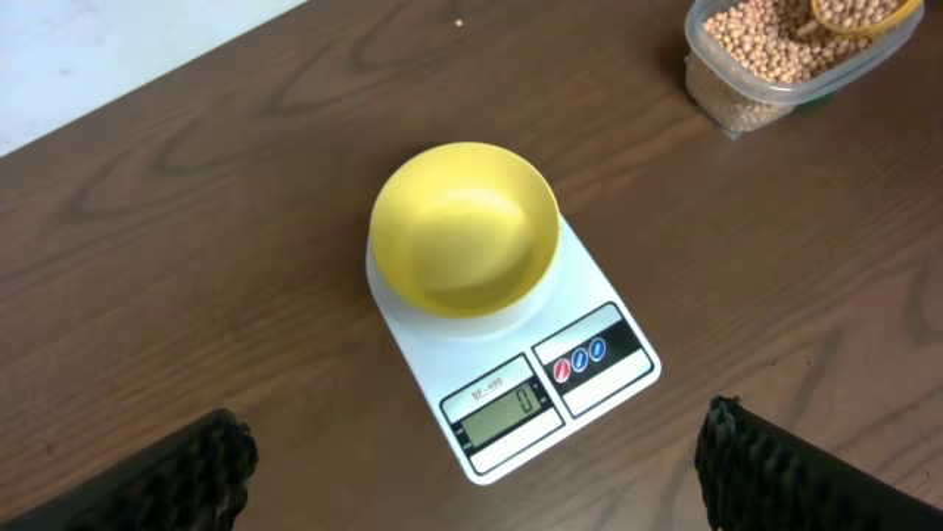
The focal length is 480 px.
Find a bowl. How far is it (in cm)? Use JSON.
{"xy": [464, 227], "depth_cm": 33.9}
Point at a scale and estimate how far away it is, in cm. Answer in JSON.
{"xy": [509, 398], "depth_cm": 32.4}
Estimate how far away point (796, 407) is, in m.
0.327
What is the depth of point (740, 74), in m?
0.338
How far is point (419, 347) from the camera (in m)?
0.336
